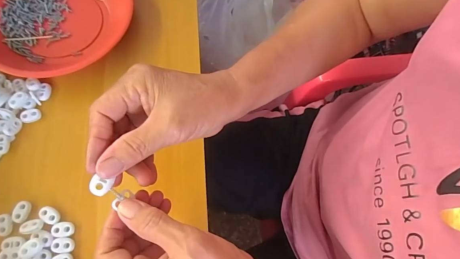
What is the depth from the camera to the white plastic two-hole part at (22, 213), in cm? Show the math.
Edge pixels: (26, 201), (15, 223)
Physical span across the line of sight ≈ 2.6 cm
Span in the image = √((26 - 15)² + (223 - 201)²) = 25 px
Focal length ≈ 280 px
Distance = focal length · physical span / span in the image = 280 · 2.6 / 25 = 29.1 cm
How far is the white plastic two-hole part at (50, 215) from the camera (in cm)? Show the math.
Edge pixels: (38, 215), (60, 215)
Physical span across the line of sight ≈ 2.3 cm
Span in the image = 60 - 38 = 22 px
Distance = focal length · physical span / span in the image = 280 · 2.3 / 22 = 29.3 cm
